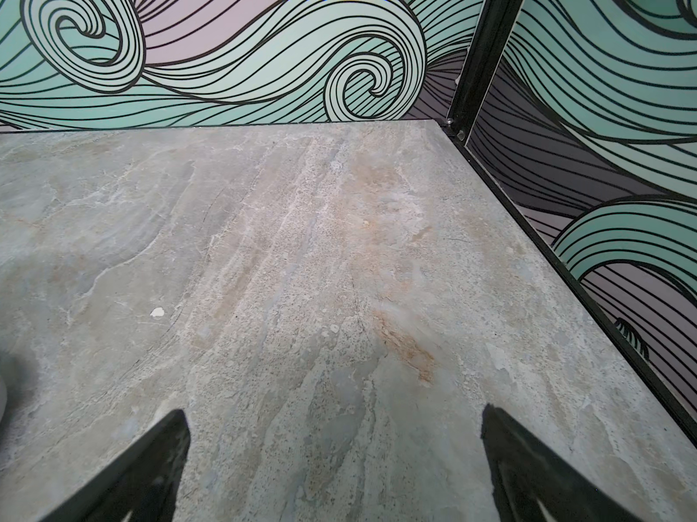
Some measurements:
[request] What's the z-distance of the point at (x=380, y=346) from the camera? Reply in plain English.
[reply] Seen from the camera, the point at (x=380, y=346) lies at a depth of 7.9 in.
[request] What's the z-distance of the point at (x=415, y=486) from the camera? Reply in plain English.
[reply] Seen from the camera, the point at (x=415, y=486) lies at a depth of 6.1 in.
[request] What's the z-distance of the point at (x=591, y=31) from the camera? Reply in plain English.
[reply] Seen from the camera, the point at (x=591, y=31) lies at a depth of 11.3 in.
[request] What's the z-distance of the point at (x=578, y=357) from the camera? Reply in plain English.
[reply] Seen from the camera, the point at (x=578, y=357) lies at a depth of 8.3 in.
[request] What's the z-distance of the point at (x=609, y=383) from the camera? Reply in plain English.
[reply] Seen from the camera, the point at (x=609, y=383) lies at a depth of 7.9 in.
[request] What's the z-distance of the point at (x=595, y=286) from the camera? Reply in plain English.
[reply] Seen from the camera, the point at (x=595, y=286) lies at a depth of 12.2 in.
